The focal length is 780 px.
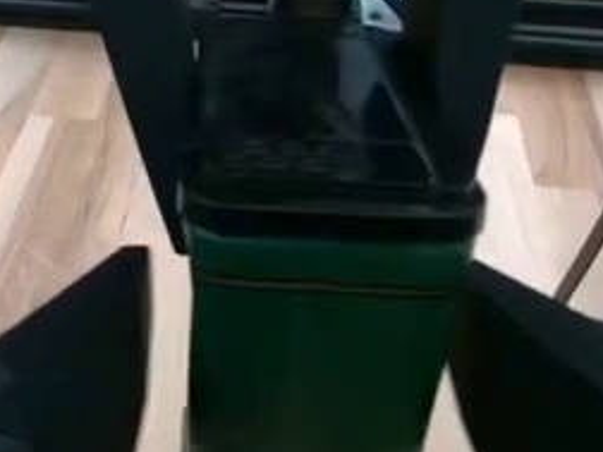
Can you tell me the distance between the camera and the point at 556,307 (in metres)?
0.092

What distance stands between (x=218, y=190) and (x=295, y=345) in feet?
0.071

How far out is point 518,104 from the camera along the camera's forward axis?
52.0cm

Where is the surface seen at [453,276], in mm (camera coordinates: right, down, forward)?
(16, 5, 88)

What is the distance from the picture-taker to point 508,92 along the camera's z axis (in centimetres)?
52.7

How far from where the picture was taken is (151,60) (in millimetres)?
96

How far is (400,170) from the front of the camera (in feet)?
0.279

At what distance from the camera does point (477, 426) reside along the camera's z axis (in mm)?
99

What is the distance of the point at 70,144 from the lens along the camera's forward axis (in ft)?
1.493

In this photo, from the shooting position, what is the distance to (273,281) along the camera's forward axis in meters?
0.087

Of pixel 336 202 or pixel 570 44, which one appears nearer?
pixel 336 202

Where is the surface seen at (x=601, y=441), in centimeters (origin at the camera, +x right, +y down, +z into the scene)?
(2.7, 1.9, 7.4)

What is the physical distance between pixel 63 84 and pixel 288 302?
1.466ft

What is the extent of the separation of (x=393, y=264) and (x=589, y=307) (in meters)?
0.351

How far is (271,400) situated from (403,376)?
0.053ft

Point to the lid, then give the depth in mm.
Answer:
(312, 137), 88 mm

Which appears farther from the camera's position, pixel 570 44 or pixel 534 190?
pixel 570 44
